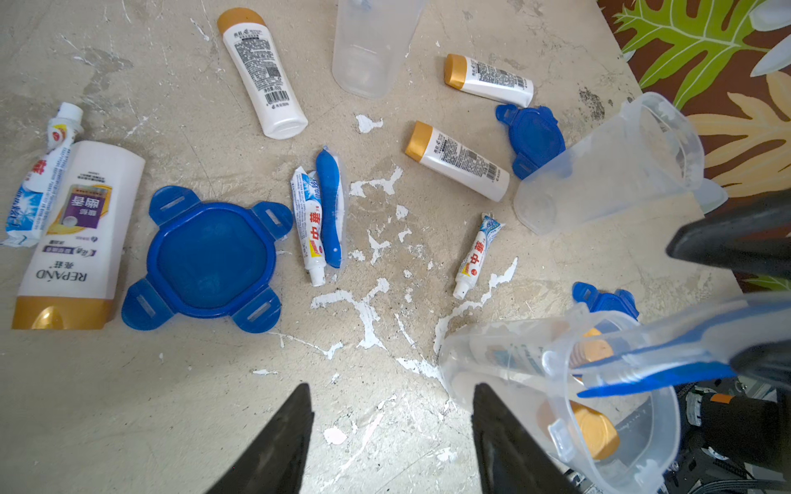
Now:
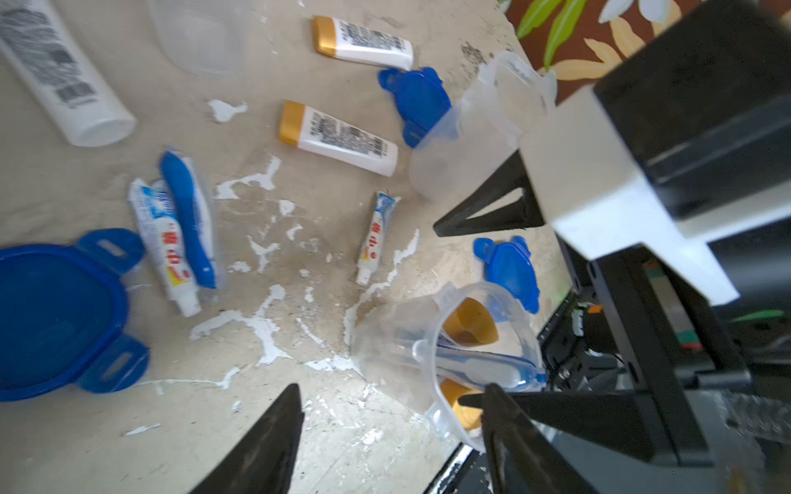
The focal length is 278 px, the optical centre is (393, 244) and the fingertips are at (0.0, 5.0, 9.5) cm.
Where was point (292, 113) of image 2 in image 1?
[421, 132]
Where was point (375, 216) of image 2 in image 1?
[480, 236]
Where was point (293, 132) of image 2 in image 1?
[419, 148]
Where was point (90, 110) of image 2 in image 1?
[283, 111]
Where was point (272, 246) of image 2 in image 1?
[385, 244]
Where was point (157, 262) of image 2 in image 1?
[302, 235]
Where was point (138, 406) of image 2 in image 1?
[265, 351]
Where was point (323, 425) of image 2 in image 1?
[403, 424]
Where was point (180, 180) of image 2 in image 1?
[329, 173]
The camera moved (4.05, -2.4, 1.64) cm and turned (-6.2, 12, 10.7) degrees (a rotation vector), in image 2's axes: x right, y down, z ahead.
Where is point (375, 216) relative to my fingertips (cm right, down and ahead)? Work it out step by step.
In image 1: (480, 236)
Lens distortion: small
Without the rotation = (480, 236) rotated by (6.2, -12, -10.7) degrees = (414, 196)
Disparity in x = 414 - 375 = 39 px
Pixels from centre = 414 - 393 = 21 px
Depth = (focal length × move right - pixels from centre × move ahead) / disparity = (278 × 4.05 - 21 × 1.64) / 39 = (1125.9 - 34.44) / 39 = 1091.46 / 39 = 28.0 cm
Right of the camera ≈ -1.8 cm
Down from the camera ≈ -2.6 cm
From the fingertips = (right, down, depth) - fingertips = (-1.8, -2.6, 28.0) - (0.0, 5.0, 9.5) = (-1.8, -7.6, 18.5) cm
Is that point where the fingertips would close? no
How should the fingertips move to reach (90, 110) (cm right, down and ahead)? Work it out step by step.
In image 1: (283, 111)
Lens distortion: small
Without the rotation = (283, 111) rotated by (6.2, -12, -10.7) degrees = (167, 85)
Disparity in x = 167 - 90 = 77 px
Pixels from centre = 167 - 393 = -226 px
Depth = (focal length × move right - pixels from centre × move ahead) / disparity = (278 × 4.05 - (-226) × 1.64) / 77 = (1125.9 - (-370.64)) / 77 = 1496.54 / 77 = 19.4 cm
Right of the camera ≈ -21.2 cm
Down from the camera ≈ -8.8 cm
From the fingertips = (right, down, depth) - fingertips = (-21.2, -8.8, 19.4) - (0.0, 5.0, 9.5) = (-21.2, -13.8, 9.9) cm
Is that point where the fingertips would close? no
